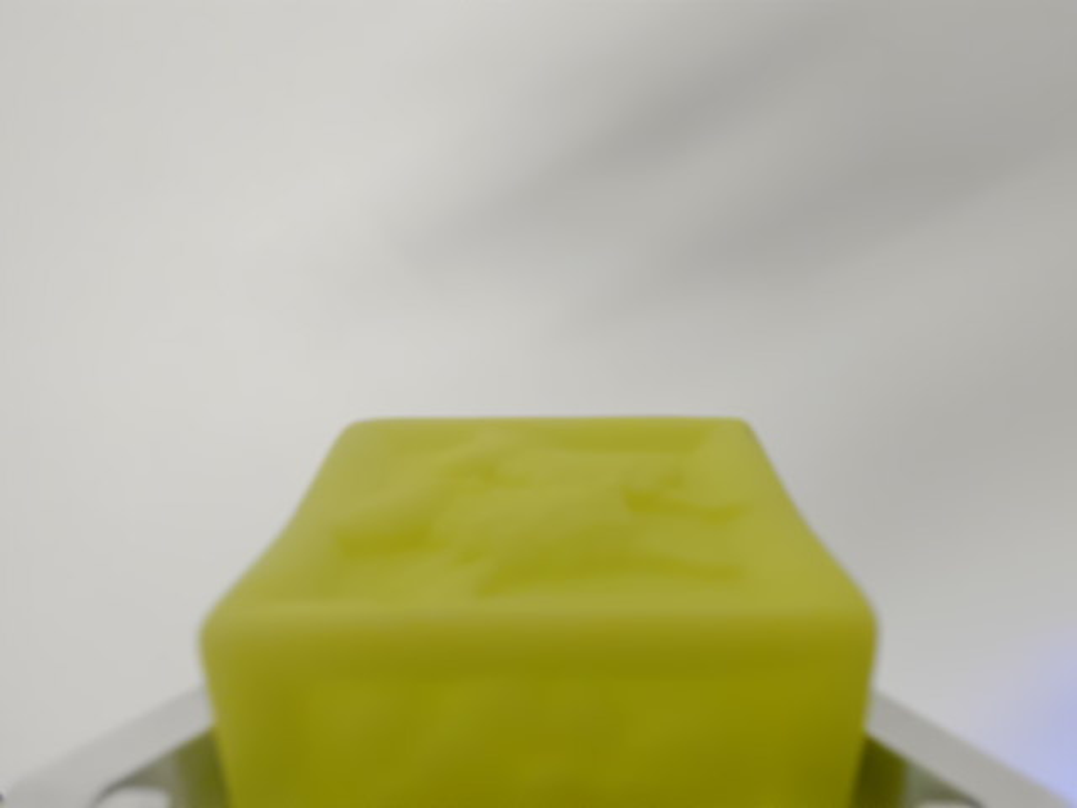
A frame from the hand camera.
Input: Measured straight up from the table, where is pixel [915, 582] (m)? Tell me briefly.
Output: It's 0.000 m up.
